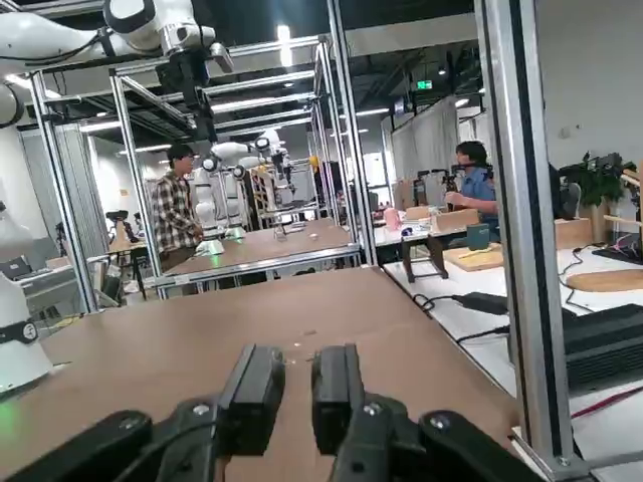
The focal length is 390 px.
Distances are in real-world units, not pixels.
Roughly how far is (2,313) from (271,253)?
171.4 cm

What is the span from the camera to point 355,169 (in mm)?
1642

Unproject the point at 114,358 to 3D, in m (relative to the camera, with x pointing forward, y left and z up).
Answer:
(1.006, 0.549, -0.297)

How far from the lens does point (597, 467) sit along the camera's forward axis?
419 millimetres

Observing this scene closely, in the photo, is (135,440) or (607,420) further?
(607,420)

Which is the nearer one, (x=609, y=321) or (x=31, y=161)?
(x=609, y=321)

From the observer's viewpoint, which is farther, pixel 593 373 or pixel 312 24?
pixel 312 24

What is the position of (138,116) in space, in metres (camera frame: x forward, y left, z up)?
(6.462, 3.122, 2.148)

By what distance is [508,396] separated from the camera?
0.56 metres

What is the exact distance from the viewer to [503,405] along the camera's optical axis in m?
0.54

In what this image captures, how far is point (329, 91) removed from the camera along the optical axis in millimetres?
2318

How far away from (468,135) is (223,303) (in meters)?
6.12

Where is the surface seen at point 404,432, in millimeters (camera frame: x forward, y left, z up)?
(98, -20, -47)

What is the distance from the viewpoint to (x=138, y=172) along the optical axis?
2.35m

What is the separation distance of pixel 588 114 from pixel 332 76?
3606 mm

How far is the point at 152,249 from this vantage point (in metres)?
2.35

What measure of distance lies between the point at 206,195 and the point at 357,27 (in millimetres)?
3479

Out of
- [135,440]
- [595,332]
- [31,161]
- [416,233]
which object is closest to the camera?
[135,440]

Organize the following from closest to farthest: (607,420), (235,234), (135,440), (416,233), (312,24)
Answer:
(135,440)
(607,420)
(416,233)
(235,234)
(312,24)

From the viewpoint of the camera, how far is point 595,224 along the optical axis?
4.565ft

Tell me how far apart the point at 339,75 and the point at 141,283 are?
4.22 m

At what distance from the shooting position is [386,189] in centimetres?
670.9

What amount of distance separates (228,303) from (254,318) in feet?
0.90
